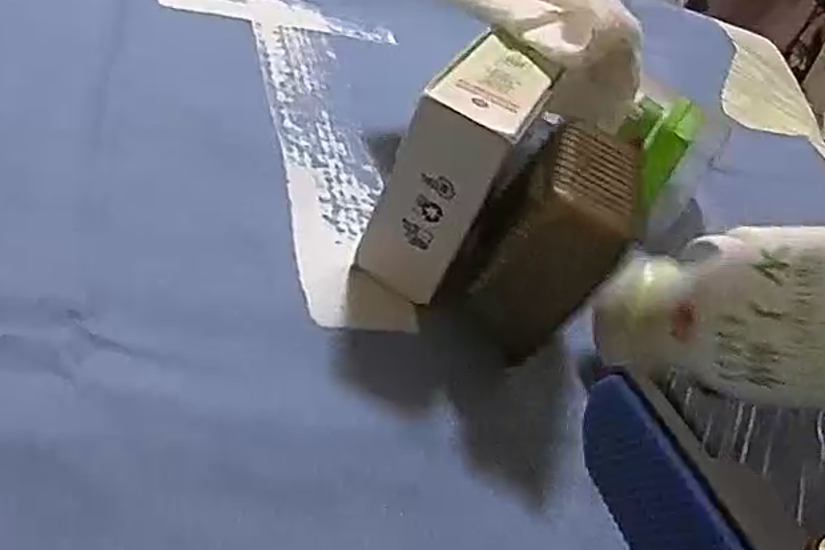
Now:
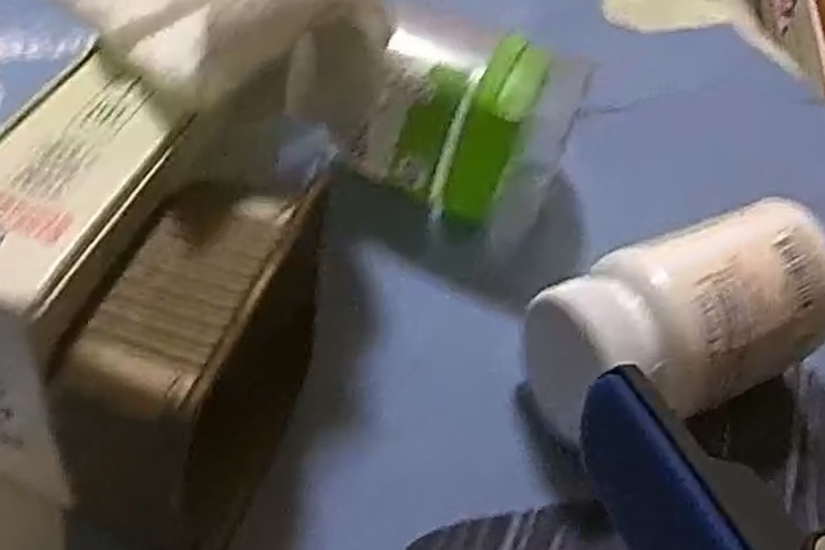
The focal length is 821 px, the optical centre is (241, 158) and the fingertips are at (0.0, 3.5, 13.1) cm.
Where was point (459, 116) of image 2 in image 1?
[651, 134]
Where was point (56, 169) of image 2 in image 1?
[500, 82]
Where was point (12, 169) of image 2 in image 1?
[475, 76]
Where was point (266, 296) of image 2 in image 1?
[640, 185]
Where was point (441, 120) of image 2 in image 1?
[642, 133]
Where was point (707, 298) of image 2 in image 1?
[780, 298]
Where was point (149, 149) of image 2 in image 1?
[544, 86]
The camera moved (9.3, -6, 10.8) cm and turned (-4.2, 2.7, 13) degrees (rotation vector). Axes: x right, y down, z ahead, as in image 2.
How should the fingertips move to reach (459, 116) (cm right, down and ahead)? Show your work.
Match in image 1: (651, 134)
Lens distortion: too large to triangulate
Estimated depth ≈ 21.8 cm
Right of the camera = (x - centre x) · depth / focal length = (459 - 241) · 21.8 / 821 = 5.8 cm
Down from the camera = (y - centre y) · depth / focal length = (116 - 158) · 21.8 / 821 = -1.1 cm
From the fingertips = (right, down, depth) - fingertips = (5.8, -1.1, 21.8) - (0.0, 3.5, 13.1) = (5.8, -4.6, 8.7) cm
Is that point where the fingertips would close? no
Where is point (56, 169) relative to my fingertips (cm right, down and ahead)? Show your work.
Match in image 1: (500, 82)
Lens distortion: small
With the camera's turn undone = (500, 82) rotated by (4.2, -2.7, -13) degrees = (431, -29)
Shift in x = 431 - 56 = 375 px
Pixels from centre = 431 - 241 = 190 px
Depth = (focal length · move right - pixels from centre · move ahead) / shift = (821 · 9.3 - 190 · 10.8) / 375 = (7635.3 - 2052) / 375 = 5583.3 / 375 = 14.9 cm
Right of the camera = (x - centre x) · depth / focal length = (56 - 241) · 14.9 / 821 = -3.4 cm
Down from the camera = (y - centre y) · depth / focal length = (169 - 158) · 14.9 / 821 = 0.2 cm
From the fingertips = (right, down, depth) - fingertips = (-3.4, 0.2, 14.9) - (0.0, 3.5, 13.1) = (-3.4, -3.3, 1.8) cm
Is that point where the fingertips would close? no
